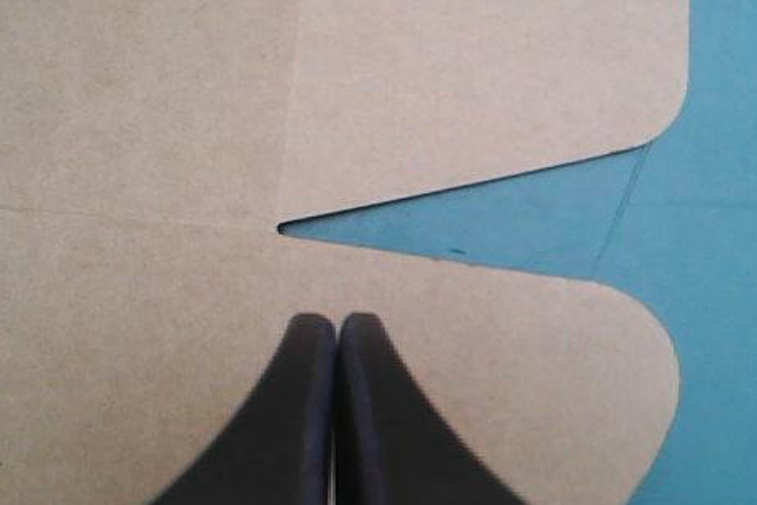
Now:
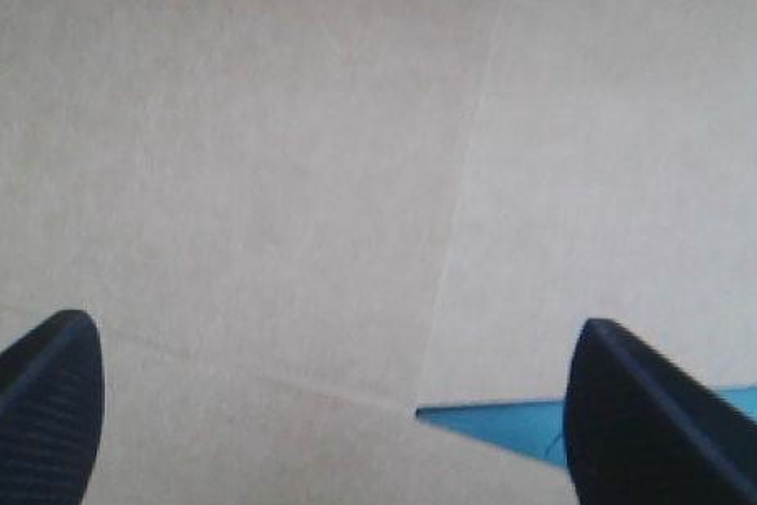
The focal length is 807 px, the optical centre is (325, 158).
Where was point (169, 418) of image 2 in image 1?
[20, 275]
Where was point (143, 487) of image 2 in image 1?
[1, 347]
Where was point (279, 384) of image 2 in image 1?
[133, 223]
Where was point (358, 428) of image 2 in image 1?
[218, 253]
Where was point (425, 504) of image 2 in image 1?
hidden
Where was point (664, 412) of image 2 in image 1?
on the gripper
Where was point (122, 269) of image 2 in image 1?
out of view
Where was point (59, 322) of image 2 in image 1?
on the gripper
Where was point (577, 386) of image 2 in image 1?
on the gripper
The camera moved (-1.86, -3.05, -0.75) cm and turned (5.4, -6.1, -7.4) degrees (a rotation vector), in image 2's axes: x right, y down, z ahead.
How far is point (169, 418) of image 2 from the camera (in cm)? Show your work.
Same point in image 1: (20, 275)
Lens distortion: small
Without the rotation = (20, 275) rotated by (-5.4, 6.1, 7.4) degrees = (94, 314)
Parallax in y = 314 - 418 = -104 px
Pixels from centre = 314 - 158 = 156 px
Depth = (focal length · move down - pixels from centre · move ahead) / parallax = (807 · (-3.05) - 156 · (-0.75)) / (-104) = (-2461.35 - (-117)) / (-104) = -2344.35 / (-104) = 22.5 cm
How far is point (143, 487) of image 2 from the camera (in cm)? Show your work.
Same point in image 1: (1, 347)
Lens distortion: small
Without the rotation = (1, 347) rotated by (-5.4, 6.1, 7.4) degrees = (65, 382)
Parallax in y = 382 - 487 = -105 px
Pixels from centre = 382 - 158 = 224 px
Depth = (focal length · move down - pixels from centre · move ahead) / parallax = (807 · (-3.05) - 224 · (-0.75)) / (-105) = (-2461.35 - (-168)) / (-105) = -2293.35 / (-105) = 21.8 cm
